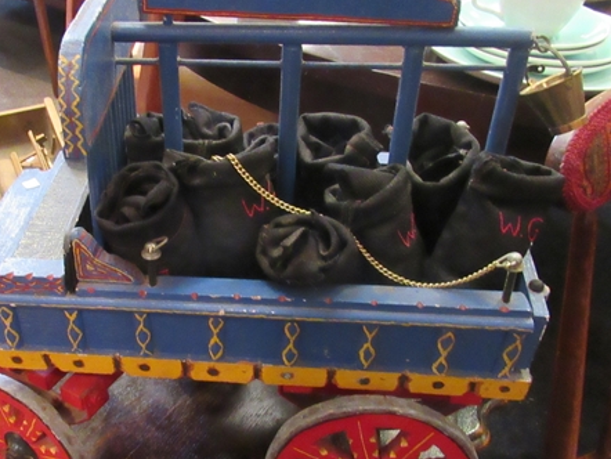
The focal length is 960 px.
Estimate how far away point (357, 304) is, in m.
0.747
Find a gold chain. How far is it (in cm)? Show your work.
Location: (389, 274)
Opposite edges: (214, 158), (519, 268)
Apparent size = √((519 - 214)² + (268 - 158)²) = 324 px
Physical size ≈ 24.3 cm
Depth = focal length · physical size / apparent size = 960 · 24.3 / 324 = 72.0 cm
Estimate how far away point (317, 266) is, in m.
0.732
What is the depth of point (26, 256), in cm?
78.1
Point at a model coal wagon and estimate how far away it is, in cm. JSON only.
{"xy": [267, 235], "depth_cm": 75.7}
